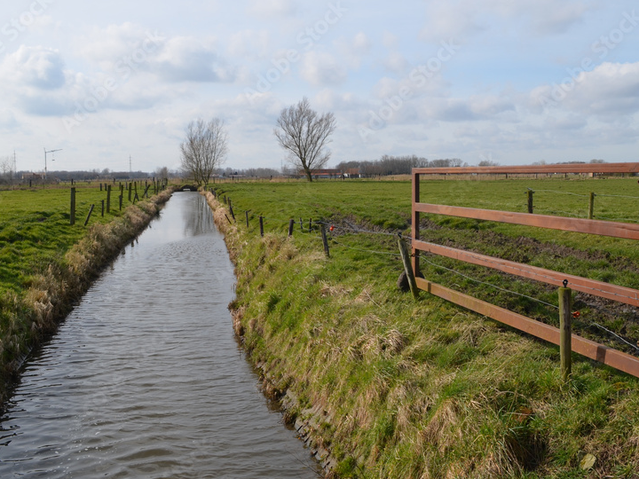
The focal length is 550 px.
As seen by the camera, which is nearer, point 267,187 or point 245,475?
point 245,475

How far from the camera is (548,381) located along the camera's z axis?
5073 mm

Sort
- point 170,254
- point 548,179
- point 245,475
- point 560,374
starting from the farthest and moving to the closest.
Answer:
point 548,179 → point 170,254 → point 245,475 → point 560,374

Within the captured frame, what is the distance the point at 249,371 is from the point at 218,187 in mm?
60242

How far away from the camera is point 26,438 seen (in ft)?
25.4

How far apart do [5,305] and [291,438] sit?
667 cm

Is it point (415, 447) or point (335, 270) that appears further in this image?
point (335, 270)

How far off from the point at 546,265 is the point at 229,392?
617 cm

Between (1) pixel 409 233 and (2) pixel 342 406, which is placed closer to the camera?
(2) pixel 342 406

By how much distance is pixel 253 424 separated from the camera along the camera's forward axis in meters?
7.97

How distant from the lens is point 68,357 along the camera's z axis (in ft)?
35.4

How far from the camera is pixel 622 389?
4.80 m

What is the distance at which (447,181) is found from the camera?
61726mm

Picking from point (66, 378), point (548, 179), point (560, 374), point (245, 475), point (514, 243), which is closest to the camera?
point (560, 374)

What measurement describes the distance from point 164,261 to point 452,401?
17.7 metres

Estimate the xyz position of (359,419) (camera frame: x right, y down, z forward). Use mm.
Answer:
(472, 2074, 6397)

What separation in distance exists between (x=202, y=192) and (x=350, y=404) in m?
69.8

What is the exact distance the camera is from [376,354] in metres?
6.96

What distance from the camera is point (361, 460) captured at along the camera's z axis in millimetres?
6004

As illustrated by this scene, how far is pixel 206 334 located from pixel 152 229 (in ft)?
72.5

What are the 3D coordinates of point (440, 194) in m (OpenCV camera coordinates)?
(7.97, -2.94, 35.78)

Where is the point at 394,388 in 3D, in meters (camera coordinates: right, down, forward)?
(0.84, 1.66, 6.15)

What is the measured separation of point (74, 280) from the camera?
1572 centimetres
